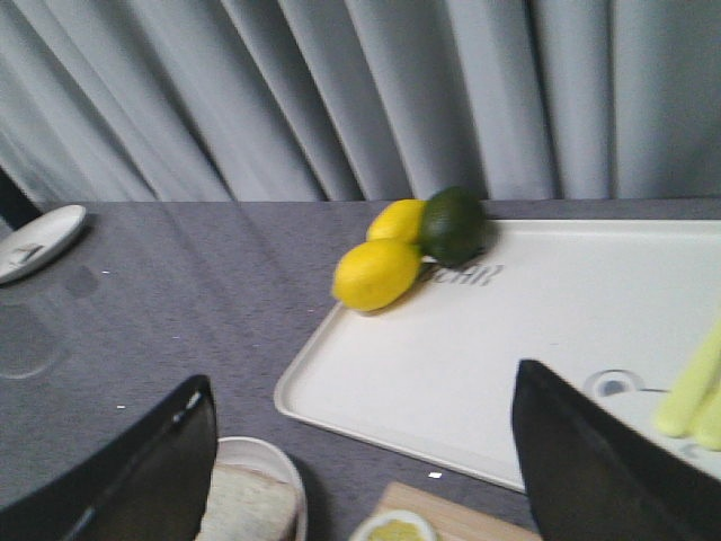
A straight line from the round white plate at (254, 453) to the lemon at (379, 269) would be 0.190 m long.
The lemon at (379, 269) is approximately 0.078 m in width.
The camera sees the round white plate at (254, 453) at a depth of 0.443 m.
